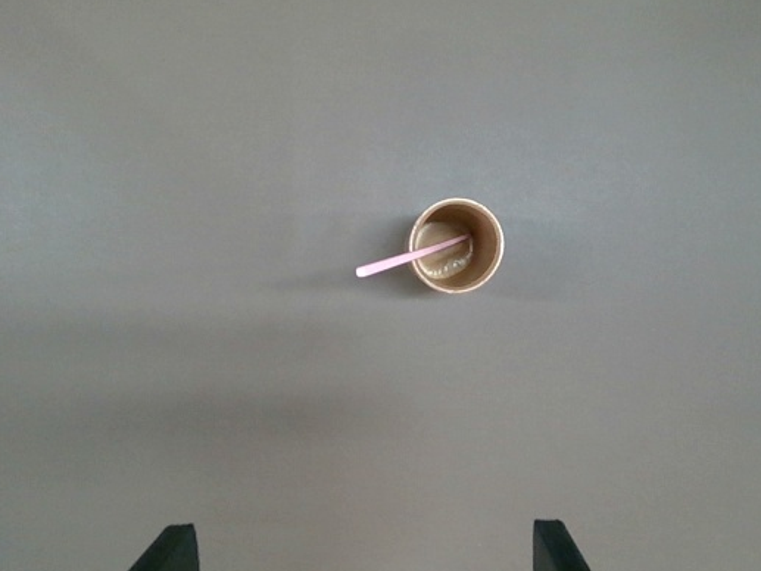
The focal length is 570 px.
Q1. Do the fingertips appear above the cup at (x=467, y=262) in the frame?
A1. No.

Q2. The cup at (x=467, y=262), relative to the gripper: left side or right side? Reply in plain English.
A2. That's right.

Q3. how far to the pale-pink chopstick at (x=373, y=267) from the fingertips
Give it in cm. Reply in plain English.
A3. Something like 38.7 cm.

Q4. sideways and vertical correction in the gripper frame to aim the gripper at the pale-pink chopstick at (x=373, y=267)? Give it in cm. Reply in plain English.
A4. Move 1.5 cm left and 7.0 cm up.

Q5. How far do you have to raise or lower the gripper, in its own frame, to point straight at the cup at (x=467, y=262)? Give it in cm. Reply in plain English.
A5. 7.4 cm up relative to the gripper axis.

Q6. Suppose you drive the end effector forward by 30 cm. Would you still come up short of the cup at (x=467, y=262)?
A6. yes

